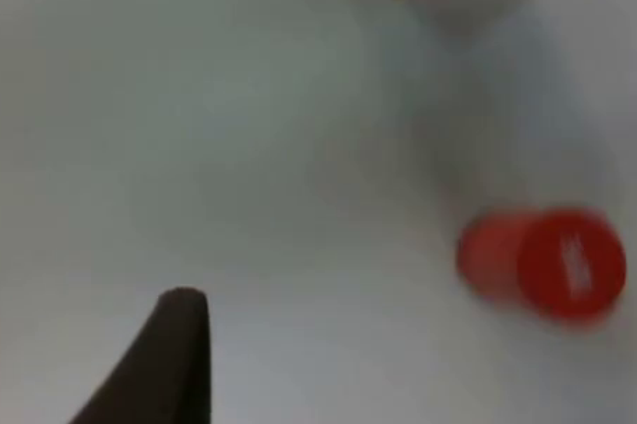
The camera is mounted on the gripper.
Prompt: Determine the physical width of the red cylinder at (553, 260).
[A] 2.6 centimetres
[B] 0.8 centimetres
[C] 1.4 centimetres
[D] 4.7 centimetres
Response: A

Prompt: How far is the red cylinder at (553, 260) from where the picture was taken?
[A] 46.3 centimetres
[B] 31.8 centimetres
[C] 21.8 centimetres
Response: C

